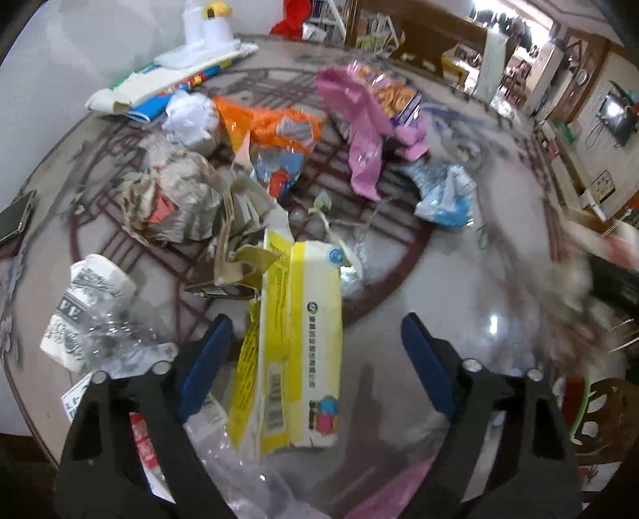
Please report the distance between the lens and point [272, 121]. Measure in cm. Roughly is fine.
From the lens, point [272, 121] is about 16 cm away.
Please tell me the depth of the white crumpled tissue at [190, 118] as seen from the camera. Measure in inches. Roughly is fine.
Relative to the camera, the white crumpled tissue at [190, 118] sits at a depth of 7 in.
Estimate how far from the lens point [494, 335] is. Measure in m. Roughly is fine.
Looking through the camera, point [494, 335] is about 0.16 m away.
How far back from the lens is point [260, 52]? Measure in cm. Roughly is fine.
From where the picture was taken, point [260, 52] is about 38 cm away.
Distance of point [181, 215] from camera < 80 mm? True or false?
false
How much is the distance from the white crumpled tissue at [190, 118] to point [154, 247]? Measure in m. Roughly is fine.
Measured in 3D, the distance from the white crumpled tissue at [190, 118] to point [154, 247] is 0.12 m.
